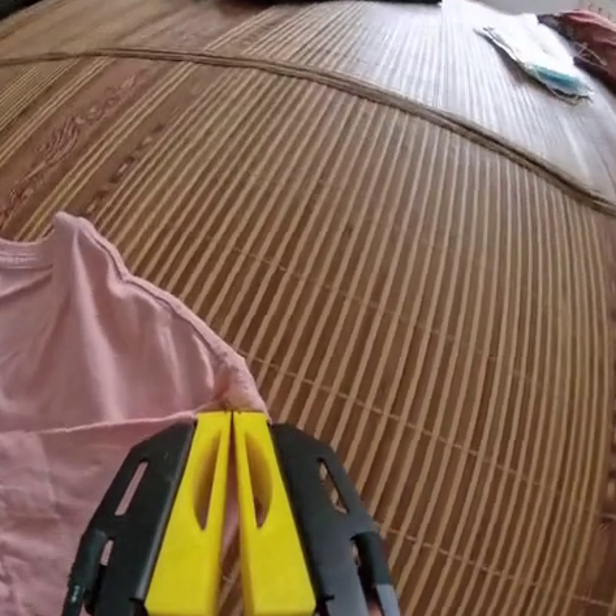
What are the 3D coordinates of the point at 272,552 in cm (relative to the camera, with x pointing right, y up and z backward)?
(-0.5, -4.8, -6.2)

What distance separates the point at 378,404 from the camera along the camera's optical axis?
0.776 ft

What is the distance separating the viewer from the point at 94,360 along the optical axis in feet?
0.685

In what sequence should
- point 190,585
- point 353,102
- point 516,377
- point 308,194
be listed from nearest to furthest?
point 190,585 → point 516,377 → point 308,194 → point 353,102

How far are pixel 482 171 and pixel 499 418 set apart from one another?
0.265 m

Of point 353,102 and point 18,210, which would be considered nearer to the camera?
point 18,210

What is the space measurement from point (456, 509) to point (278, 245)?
0.228 meters

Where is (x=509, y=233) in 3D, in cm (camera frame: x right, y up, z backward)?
(19.6, 7.6, -33.4)

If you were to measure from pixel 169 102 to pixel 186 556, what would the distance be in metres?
0.453

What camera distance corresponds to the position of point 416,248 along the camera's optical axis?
305 millimetres

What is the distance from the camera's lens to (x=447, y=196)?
34.4 centimetres

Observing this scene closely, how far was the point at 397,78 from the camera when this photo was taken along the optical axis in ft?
1.513

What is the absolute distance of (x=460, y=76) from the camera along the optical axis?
504 millimetres

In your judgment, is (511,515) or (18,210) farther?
(18,210)

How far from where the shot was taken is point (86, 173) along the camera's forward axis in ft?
1.021

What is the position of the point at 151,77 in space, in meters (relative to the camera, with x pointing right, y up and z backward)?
(-0.185, 0.312, -0.409)

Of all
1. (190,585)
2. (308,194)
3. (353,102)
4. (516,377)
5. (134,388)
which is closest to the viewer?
(190,585)

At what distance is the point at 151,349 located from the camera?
0.723ft

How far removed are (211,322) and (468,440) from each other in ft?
0.642

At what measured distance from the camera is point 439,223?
0.324 meters

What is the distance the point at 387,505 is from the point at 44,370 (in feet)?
0.817
